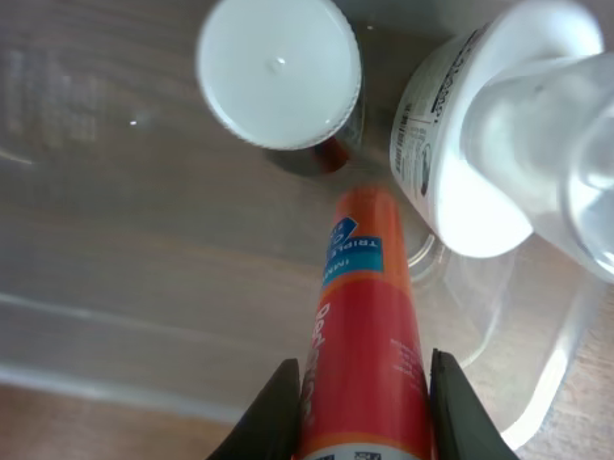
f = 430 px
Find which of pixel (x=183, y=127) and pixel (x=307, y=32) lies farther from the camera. The more distant is pixel (x=183, y=127).
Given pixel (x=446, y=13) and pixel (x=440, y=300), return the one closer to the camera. Pixel (x=446, y=13) sits closer.
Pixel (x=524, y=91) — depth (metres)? Estimated at 0.074 metres.
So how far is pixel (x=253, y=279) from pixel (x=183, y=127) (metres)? Approximately 0.080 metres.
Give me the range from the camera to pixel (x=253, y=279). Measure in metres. The depth is 0.217 metres.
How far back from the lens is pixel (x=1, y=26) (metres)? Somewhere near 0.195 metres.
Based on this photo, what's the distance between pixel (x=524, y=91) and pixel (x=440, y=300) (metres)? My estimate is 0.152 metres.
